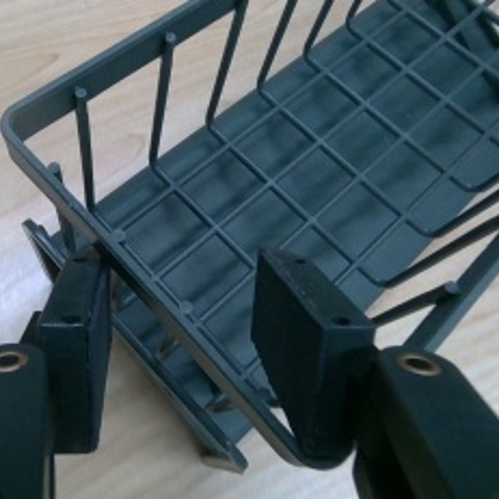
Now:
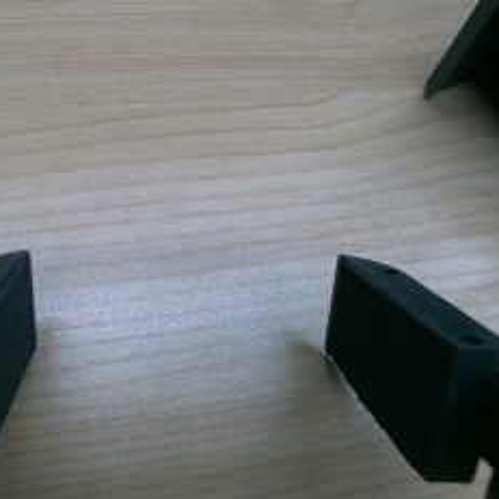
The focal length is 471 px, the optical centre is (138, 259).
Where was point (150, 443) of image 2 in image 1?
out of view
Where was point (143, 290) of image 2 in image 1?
out of view
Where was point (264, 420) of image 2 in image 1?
out of view
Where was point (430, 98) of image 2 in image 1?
hidden
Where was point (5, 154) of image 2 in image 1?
out of view
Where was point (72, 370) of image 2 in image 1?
out of view
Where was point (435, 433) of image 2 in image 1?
on the gripper
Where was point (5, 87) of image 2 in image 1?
out of view
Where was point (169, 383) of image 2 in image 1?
out of view
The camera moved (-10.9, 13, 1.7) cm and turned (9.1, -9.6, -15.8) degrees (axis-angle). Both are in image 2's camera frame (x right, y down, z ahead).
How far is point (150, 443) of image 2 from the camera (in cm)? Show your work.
In image 1: out of view, so can't triangulate
Depth ≈ 10.0 cm
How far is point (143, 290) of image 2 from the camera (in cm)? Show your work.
In image 1: out of view, so can't triangulate
Depth ≈ 11.8 cm
